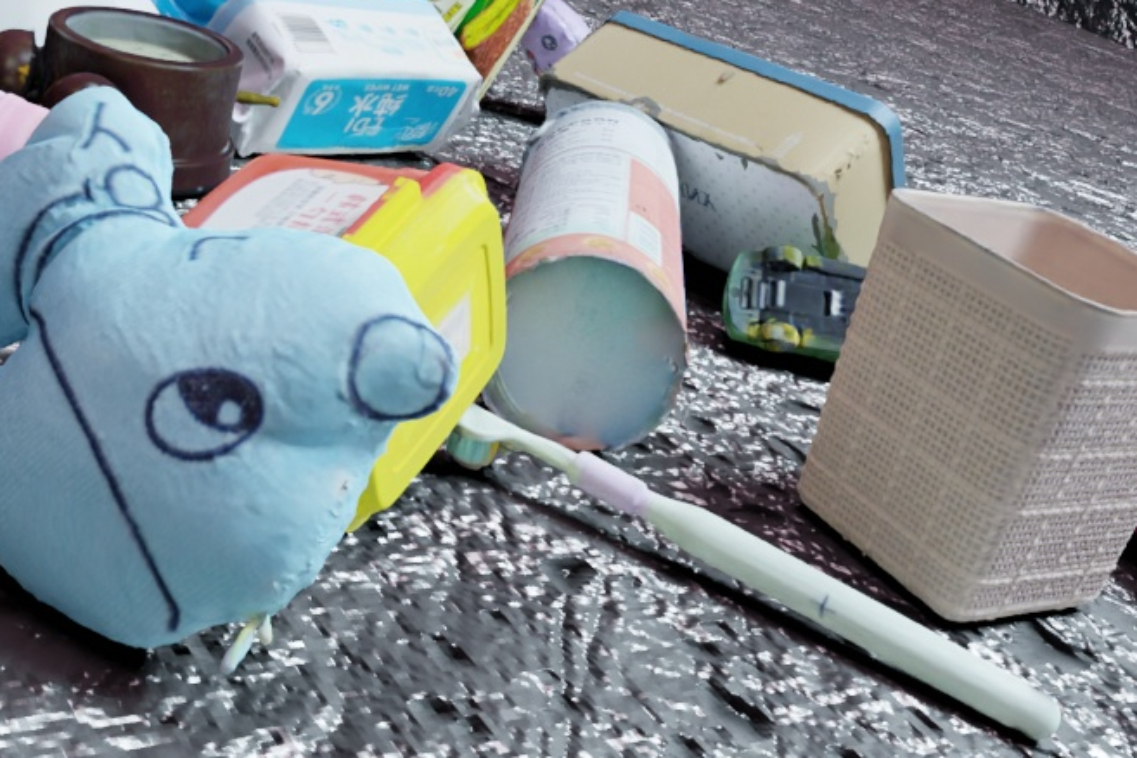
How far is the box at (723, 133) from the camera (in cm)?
72.2
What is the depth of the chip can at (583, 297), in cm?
59.3
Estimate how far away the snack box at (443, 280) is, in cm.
43.6
